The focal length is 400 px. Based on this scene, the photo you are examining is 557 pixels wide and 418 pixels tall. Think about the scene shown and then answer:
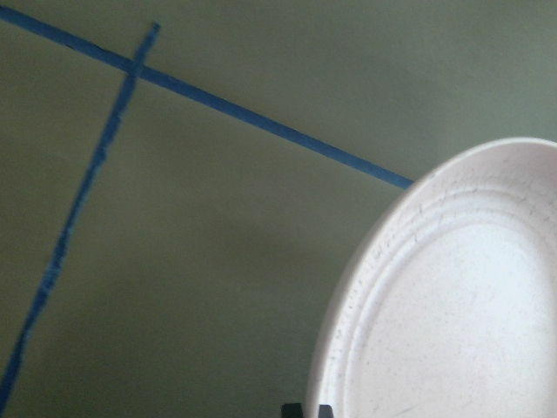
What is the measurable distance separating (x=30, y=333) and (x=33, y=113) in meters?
0.167

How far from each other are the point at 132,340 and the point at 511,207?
28.8 cm

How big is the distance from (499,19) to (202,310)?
0.371 metres

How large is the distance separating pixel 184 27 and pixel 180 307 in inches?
8.76

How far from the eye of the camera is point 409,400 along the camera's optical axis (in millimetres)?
192

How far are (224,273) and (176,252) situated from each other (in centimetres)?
4.3

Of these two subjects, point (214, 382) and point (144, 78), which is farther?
point (214, 382)

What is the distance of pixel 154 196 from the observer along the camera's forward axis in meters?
0.320

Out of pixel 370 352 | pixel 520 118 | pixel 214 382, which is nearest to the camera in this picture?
pixel 370 352

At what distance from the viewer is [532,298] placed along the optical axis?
230mm

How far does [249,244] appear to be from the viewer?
1.120 ft

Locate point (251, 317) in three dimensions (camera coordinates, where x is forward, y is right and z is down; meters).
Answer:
(0.349, -0.023, 0.091)

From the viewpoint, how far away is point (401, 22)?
1.144ft

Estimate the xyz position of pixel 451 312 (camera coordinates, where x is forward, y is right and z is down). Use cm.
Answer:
(20.8, 8.9, 5.2)

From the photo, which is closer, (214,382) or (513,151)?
(513,151)

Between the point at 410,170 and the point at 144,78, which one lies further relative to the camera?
the point at 410,170

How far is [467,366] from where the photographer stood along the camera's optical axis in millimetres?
208

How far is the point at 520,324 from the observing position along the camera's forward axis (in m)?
0.225

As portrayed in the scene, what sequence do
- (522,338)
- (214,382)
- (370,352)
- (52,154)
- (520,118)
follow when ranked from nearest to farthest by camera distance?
(370,352) < (522,338) < (52,154) < (214,382) < (520,118)

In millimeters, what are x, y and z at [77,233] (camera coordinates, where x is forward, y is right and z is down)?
(311, -154, 17)

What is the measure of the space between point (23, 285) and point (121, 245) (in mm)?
77

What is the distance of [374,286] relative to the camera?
0.192 metres

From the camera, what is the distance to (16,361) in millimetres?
309
